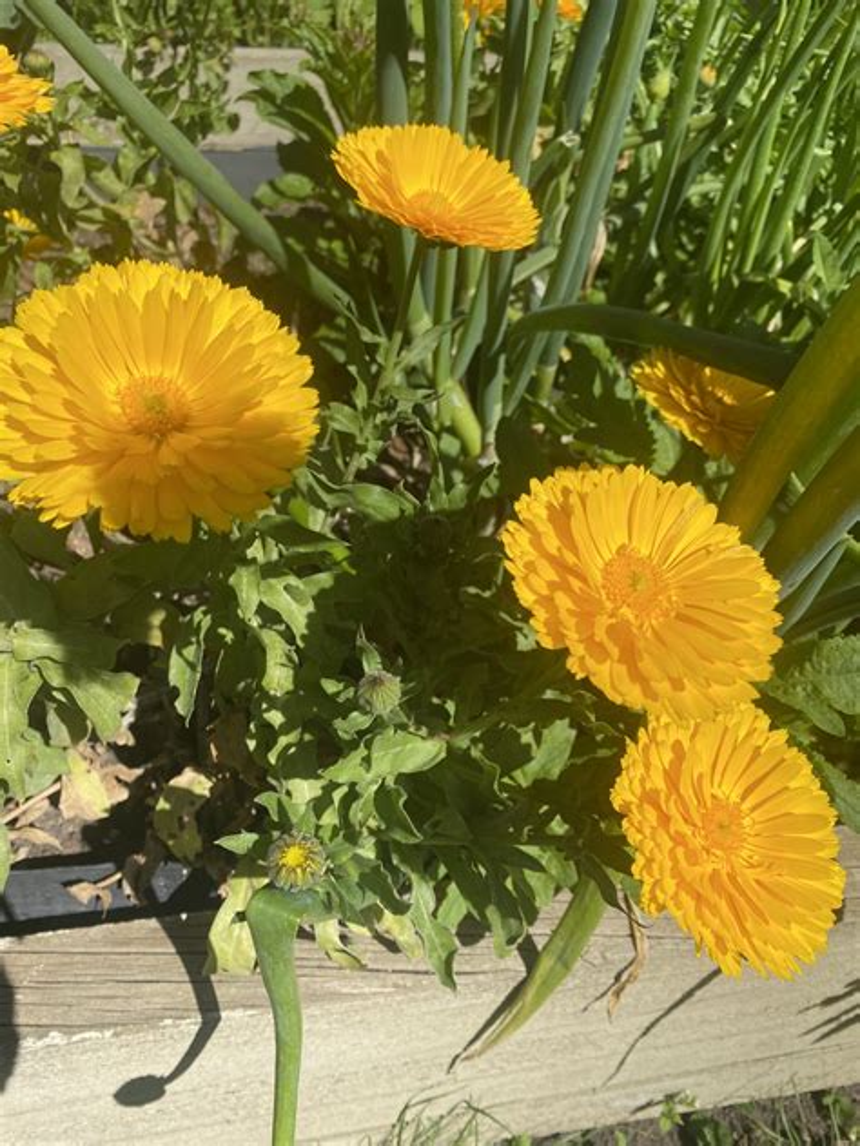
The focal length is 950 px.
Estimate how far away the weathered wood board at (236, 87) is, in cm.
83.1
